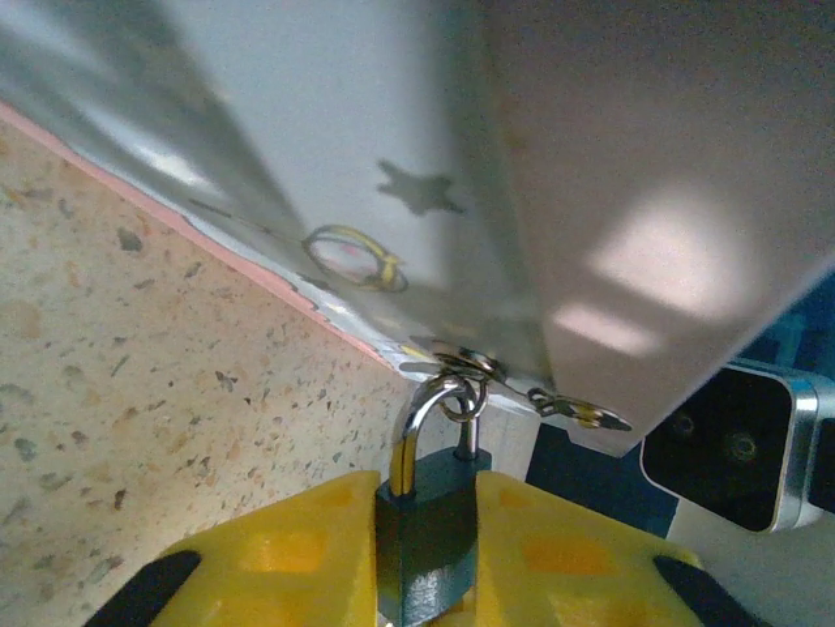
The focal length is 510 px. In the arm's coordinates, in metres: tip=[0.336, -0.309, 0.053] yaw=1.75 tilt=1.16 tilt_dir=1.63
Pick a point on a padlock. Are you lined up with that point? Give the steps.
Padlock: pixel (433, 555)
Going straight down, the gripper lands at: (248, 430)
Error right in the image ≈ -0.008 m (as if seen from straight overhead; perspective puts the point's pixel right of the landing spot)
Error up in the image ≈ -0.004 m
Image right, in the arm's axes = (cos(yaw), sin(yaw)) = (cos(1.75), sin(1.75)) = (-0.178, 0.984)
Image up, in the arm's axes = (-sin(yaw), cos(yaw)) = (-0.984, -0.178)
Move = error right * image right + error up * image up = -0.008 * (-0.178, 0.984) + (-0.004) * (-0.984, -0.178) = (0.005, -0.007) m
Target = tip + move = (0.336, -0.309) + (0.005, -0.007) = (0.341, -0.316) m
Distance to move = sqrt(0.005^2 + (-0.007)^2) = 0.009 m
Lined up (within 0.02 m)? 0.009 < 0.02, so yes
